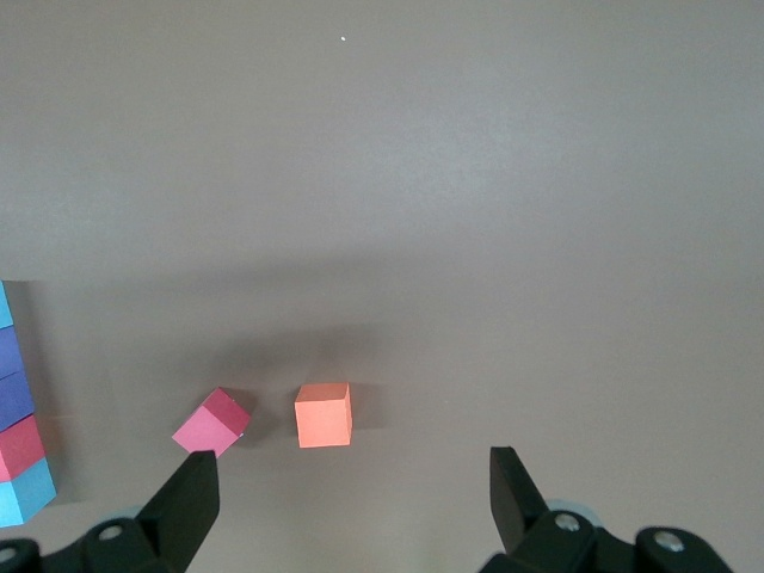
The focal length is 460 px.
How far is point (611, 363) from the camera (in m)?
0.61
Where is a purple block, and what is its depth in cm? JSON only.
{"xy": [17, 405], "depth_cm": 58.9}
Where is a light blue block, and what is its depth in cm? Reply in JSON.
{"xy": [30, 492], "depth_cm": 59.4}
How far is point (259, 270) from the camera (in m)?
0.58
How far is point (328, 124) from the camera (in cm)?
55.3
